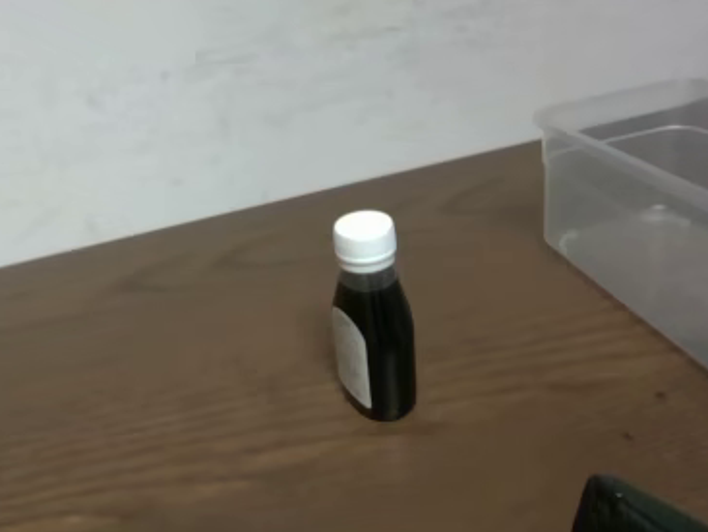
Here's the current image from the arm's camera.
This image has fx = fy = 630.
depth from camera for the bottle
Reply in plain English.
The estimated depth of the bottle from the camera is 31.3 cm.
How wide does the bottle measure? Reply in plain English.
The span of the bottle from edge to edge is 3.9 cm.
